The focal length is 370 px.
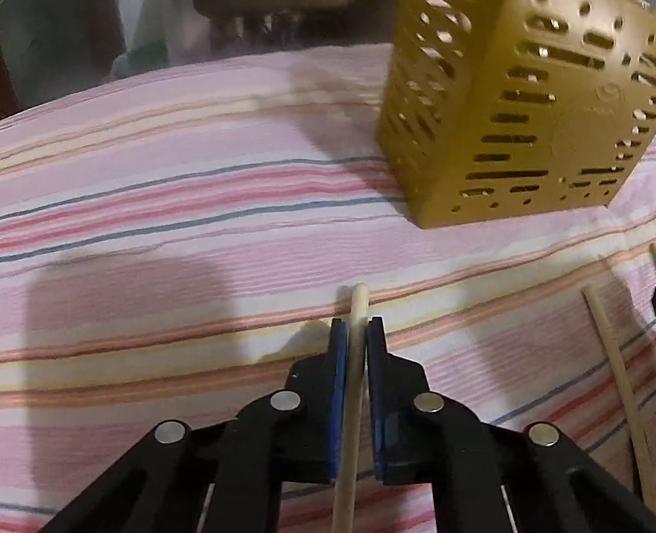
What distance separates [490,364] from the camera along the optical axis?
13.2 centimetres

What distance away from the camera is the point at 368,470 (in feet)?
0.36

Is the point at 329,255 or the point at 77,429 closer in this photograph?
the point at 77,429

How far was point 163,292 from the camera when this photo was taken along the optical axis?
0.14 meters

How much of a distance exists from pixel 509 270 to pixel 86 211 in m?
0.21

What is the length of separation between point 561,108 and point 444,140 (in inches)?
2.15

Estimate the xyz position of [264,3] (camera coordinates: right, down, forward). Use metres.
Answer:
(-0.165, -0.617, 0.713)

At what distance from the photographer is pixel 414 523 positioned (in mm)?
100

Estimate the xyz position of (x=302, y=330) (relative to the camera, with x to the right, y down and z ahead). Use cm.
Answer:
(-1.0, 2.4, 13.7)

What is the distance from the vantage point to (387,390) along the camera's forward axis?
0.268 feet

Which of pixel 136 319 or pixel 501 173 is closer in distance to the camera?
pixel 136 319

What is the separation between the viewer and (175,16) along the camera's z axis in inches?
24.50

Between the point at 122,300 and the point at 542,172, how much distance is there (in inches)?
7.81

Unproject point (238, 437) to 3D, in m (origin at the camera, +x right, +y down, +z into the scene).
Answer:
(-0.018, 0.033, 0.065)

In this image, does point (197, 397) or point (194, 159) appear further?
point (194, 159)

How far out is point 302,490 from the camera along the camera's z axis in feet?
0.35

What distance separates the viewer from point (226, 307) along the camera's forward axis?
13.9cm

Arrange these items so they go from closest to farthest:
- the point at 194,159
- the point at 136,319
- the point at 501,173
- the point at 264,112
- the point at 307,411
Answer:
the point at 307,411
the point at 136,319
the point at 501,173
the point at 194,159
the point at 264,112

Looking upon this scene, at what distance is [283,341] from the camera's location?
0.13 metres

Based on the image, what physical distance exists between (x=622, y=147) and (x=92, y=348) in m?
0.27

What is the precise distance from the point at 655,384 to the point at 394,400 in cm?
15.4

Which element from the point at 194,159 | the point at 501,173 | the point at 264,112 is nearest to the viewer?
the point at 501,173

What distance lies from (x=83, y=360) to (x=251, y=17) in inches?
36.14
